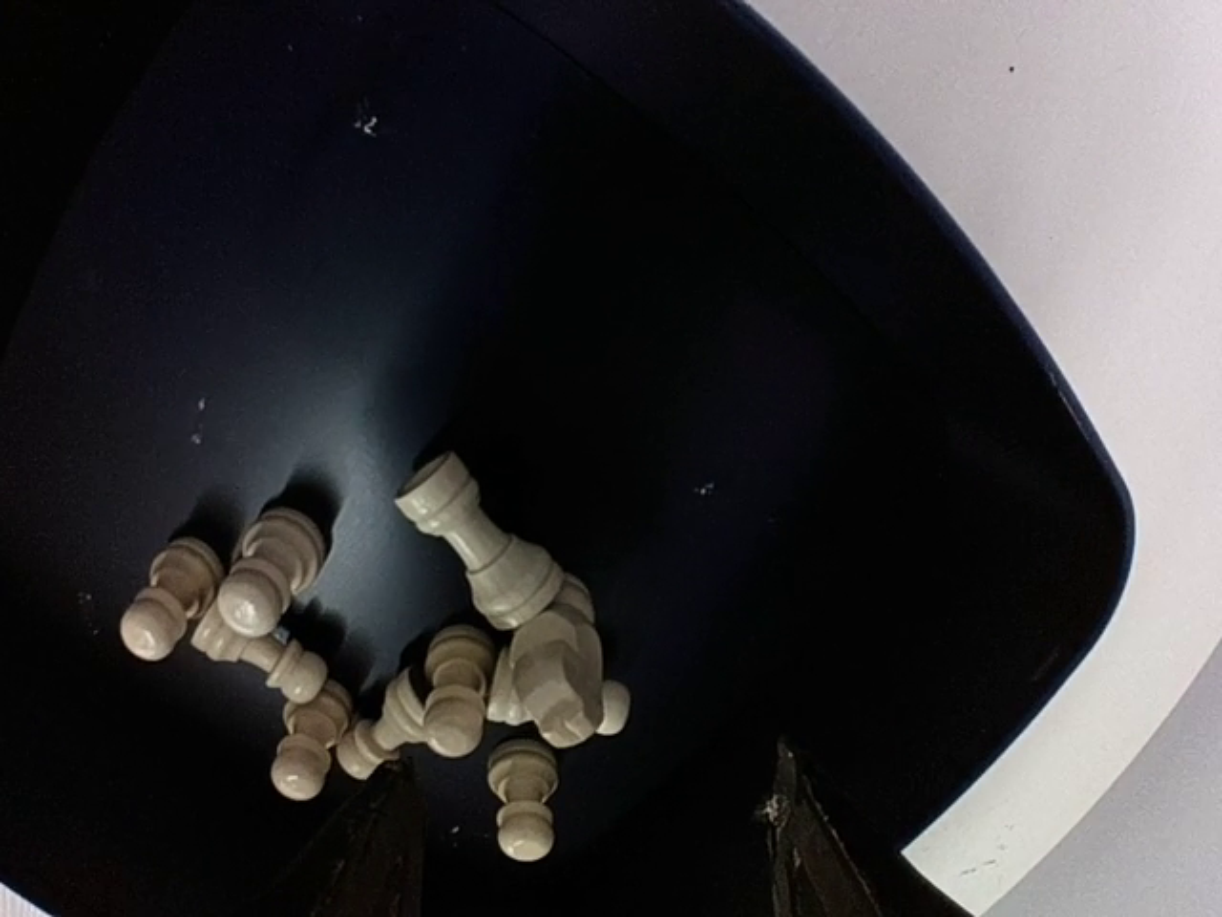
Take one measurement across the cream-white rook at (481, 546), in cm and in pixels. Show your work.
Real size ≈ 3.2 cm
Endpoints: (415, 474), (540, 611)
Size in pixels = √((540 − 415)² + (611 − 474)²) = 185 px
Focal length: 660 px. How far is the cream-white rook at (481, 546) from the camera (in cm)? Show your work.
Depth = focal length × real size ÷ size in pixels = 660 × 3.2 ÷ 185 = 11.4 cm
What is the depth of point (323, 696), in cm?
12.3
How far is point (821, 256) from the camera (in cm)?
10.7
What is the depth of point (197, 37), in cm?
8.7
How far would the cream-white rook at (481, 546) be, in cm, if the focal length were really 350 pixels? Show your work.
Depth = focal length × real size ÷ size in pixels = 350 × 3.2 ÷ 185 = 6.1 cm
